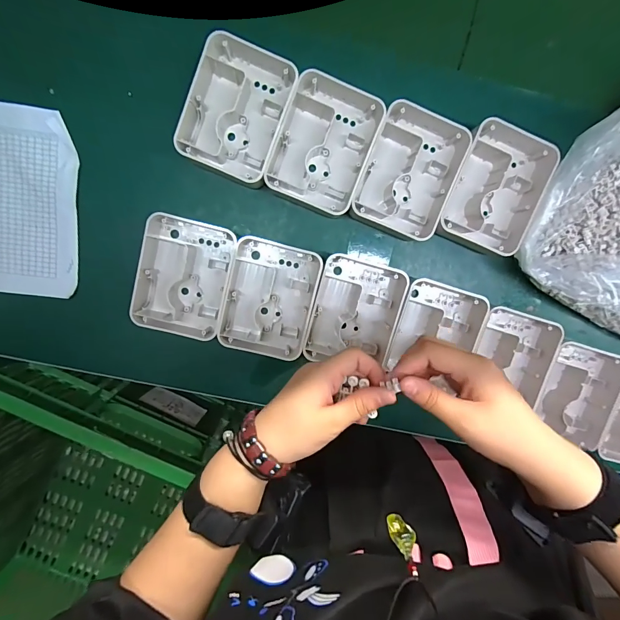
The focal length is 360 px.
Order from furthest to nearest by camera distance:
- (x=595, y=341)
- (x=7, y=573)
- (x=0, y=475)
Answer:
(x=7, y=573) > (x=0, y=475) > (x=595, y=341)

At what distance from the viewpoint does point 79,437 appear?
0.37m

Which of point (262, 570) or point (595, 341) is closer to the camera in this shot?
point (262, 570)

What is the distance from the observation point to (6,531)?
719 mm

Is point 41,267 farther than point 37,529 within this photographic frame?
No

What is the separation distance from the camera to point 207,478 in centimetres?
26.7

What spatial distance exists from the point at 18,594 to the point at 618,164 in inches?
50.95

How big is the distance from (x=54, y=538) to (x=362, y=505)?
86.3cm

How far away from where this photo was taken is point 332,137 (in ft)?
1.34

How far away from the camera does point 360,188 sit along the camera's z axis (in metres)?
0.42

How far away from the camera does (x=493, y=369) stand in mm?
246

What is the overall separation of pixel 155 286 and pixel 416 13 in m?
0.46

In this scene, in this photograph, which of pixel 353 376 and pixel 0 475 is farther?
pixel 0 475

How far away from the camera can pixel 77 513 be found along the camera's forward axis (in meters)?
0.82

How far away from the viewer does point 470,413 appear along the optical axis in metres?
0.24

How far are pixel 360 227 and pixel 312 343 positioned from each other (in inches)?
6.03

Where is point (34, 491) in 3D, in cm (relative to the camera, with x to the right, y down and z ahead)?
(-58.0, 38.2, 75.6)

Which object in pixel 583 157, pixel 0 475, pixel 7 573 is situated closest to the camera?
pixel 583 157

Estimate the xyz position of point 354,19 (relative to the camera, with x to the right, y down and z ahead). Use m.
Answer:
(0.058, -0.375, 0.462)

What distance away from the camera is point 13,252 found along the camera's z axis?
413 millimetres

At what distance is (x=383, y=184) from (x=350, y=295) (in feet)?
0.45

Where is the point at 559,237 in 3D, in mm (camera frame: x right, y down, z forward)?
(292, -85, 419)

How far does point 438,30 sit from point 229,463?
1.709 feet
